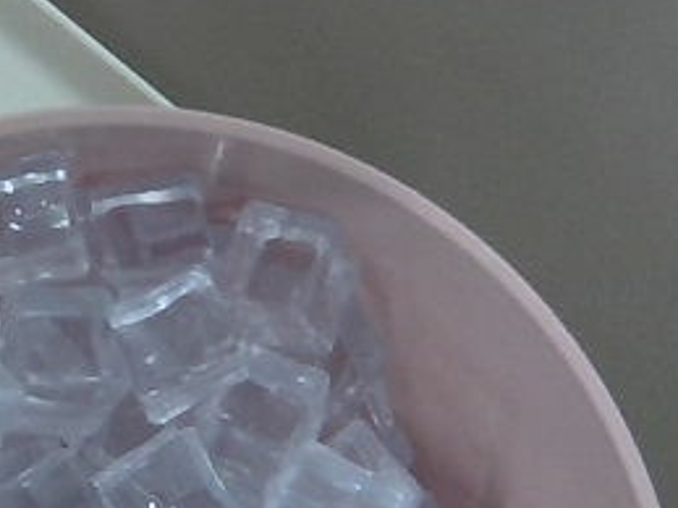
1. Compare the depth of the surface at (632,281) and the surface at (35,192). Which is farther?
the surface at (632,281)
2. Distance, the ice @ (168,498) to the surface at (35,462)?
0.026 m
